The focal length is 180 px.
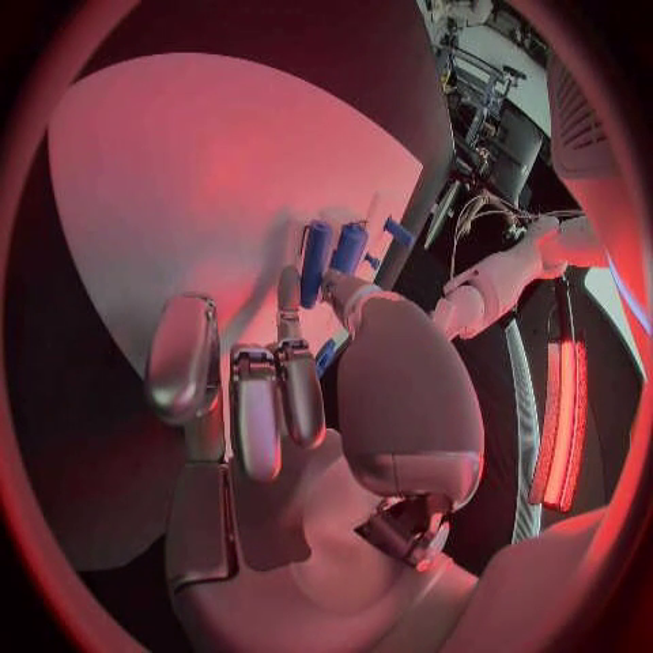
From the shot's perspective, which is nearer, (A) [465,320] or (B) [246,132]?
(B) [246,132]

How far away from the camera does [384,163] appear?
0.155 m

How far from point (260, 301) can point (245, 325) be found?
0.78 inches

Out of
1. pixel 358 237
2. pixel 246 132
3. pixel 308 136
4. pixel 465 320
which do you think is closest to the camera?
pixel 246 132

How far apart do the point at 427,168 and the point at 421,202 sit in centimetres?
9.4

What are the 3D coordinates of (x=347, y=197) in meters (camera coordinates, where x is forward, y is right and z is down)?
(0.145, 0.023, -0.090)

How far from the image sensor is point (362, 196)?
160 mm

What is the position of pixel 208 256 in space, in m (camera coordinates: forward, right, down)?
(0.081, -0.059, -0.029)

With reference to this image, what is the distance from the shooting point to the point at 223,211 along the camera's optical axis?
0.075m

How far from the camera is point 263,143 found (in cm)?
6.9

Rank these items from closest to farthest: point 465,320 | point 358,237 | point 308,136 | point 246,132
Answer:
point 246,132, point 308,136, point 358,237, point 465,320

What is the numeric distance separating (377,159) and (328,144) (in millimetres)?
75

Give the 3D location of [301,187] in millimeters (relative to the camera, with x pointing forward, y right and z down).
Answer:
(103, -13, -71)

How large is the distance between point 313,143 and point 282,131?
0.025 meters

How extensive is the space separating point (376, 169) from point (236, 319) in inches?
6.66

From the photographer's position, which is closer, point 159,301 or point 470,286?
point 159,301

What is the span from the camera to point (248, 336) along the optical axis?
0.476 feet

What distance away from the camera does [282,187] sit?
93 mm

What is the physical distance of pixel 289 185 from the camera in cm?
9.6

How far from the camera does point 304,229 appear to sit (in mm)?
127

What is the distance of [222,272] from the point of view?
9.4cm

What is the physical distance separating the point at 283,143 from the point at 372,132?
0.297ft
